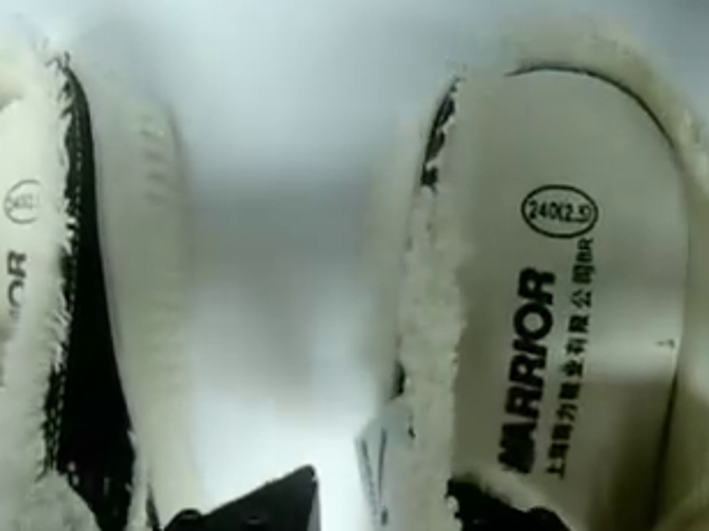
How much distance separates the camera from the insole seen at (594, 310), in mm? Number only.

119

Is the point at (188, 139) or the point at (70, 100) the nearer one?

point at (70, 100)

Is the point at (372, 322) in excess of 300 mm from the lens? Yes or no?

no

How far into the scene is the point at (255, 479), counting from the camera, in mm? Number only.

134

